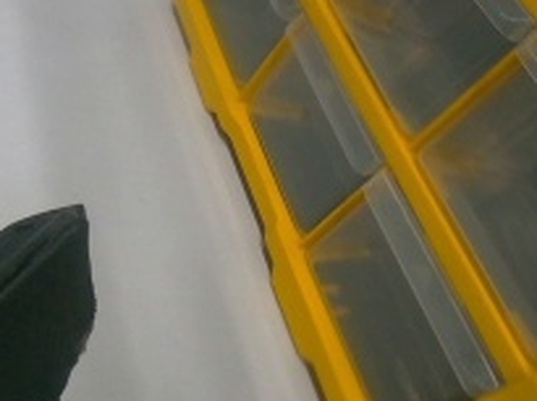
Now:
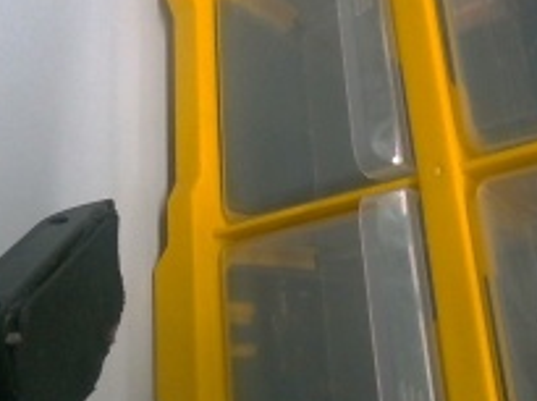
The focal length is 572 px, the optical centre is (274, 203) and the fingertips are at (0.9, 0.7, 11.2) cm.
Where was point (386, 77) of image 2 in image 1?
[353, 120]
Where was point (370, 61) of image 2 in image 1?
[343, 115]
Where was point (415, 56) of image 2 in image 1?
[364, 103]
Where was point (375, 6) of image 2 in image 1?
[336, 86]
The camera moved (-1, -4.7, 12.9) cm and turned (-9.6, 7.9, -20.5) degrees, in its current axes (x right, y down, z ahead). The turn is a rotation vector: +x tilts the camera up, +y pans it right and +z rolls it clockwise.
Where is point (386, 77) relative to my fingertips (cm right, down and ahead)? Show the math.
In image 1: (353, 120)
Lens distortion: small
Corrected for the turn = (353, 120) rotated by (9.6, -7.9, 20.5) degrees = (318, 43)
Shift in x = 318 - 386 = -68 px
Pixels from centre = 318 - 274 = 44 px
Depth = (focal length · move right - pixels from centre · move ahead) / shift = (572 · (-1) - 44 · 12.9) / (-68) = (-572 - 567.6) / (-68) = -1139.6 / (-68) = 16.8 cm
Right of the camera = (x - centre x) · depth / focal length = (386 - 274) · 16.8 / 572 = 3.3 cm
Down from the camera = (y - centre y) · depth / focal length = (77 - 203) · 16.8 / 572 = -3.7 cm
From the fingertips = (right, down, depth) - fingertips = (3.3, -3.7, 16.8) - (0.9, 0.7, 11.2) = (2.4, -4.4, 5.6) cm
Is that point where the fingertips would close? no
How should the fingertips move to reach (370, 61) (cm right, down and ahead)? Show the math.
In image 1: (343, 115)
Lens distortion: small
Corrected for the turn = (343, 115) rotated by (9.6, -7.9, 20.5) degrees = (311, 34)
Shift in x = 311 - 370 = -59 px
Pixels from centre = 311 - 274 = 37 px
Depth = (focal length · move right - pixels from centre · move ahead) / shift = (572 · (-1) - 37 · 12.9) / (-59) = (-572 - 477.3) / (-59) = -1049.3 / (-59) = 17.8 cm
Right of the camera = (x - centre x) · depth / focal length = (370 - 274) · 17.8 / 572 = 3.0 cm
Down from the camera = (y - centre y) · depth / focal length = (61 - 203) · 17.8 / 572 = -4.4 cm
From the fingertips = (right, down, depth) - fingertips = (3.0, -4.4, 17.8) - (0.9, 0.7, 11.2) = (2.1, -5.1, 6.6) cm
Is that point where the fingertips would close? no
